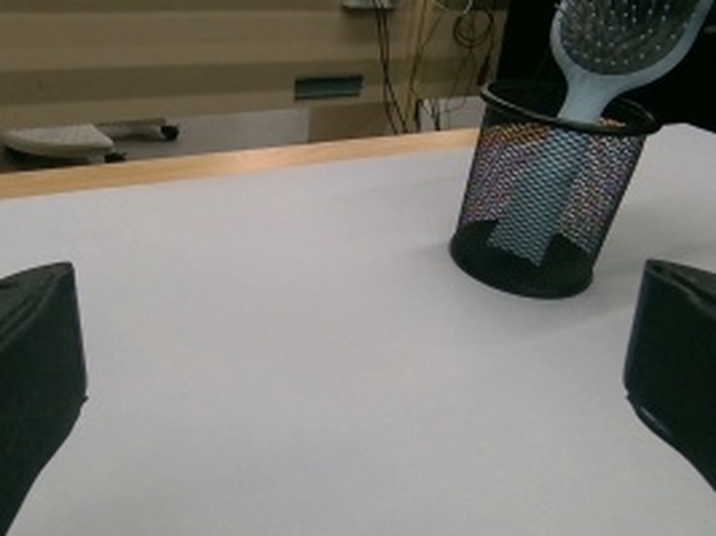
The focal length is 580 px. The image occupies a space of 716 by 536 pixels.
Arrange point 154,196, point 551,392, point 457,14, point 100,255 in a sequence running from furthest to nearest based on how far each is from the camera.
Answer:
point 457,14
point 154,196
point 100,255
point 551,392

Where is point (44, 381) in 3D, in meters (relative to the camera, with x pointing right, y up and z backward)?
(-0.043, -0.016, -0.076)

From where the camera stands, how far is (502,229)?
323 millimetres

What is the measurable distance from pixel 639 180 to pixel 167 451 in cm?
45.1

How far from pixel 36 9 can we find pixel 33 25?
34 millimetres

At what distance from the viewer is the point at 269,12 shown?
4.604ft

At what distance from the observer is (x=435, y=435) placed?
0.766 ft

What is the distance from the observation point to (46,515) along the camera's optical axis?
0.178 meters

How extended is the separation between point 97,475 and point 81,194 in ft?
0.761

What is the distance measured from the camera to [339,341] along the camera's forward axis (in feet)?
0.901

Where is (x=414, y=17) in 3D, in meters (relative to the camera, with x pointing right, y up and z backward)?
(0.150, 0.686, -1.594)

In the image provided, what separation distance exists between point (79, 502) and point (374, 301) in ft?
0.556

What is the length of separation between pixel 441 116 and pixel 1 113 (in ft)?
4.025

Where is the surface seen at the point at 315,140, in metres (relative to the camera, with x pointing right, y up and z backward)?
(-0.173, 0.499, -2.262)

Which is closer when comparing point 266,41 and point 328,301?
point 328,301

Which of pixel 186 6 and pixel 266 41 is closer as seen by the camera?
pixel 186 6

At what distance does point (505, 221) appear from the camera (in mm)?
321

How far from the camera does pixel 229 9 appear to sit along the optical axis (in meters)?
1.351

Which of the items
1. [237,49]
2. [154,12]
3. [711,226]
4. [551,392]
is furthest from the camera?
[237,49]

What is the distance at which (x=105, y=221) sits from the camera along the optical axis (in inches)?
13.49

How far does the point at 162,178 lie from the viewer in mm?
446

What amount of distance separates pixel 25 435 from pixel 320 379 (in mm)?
183
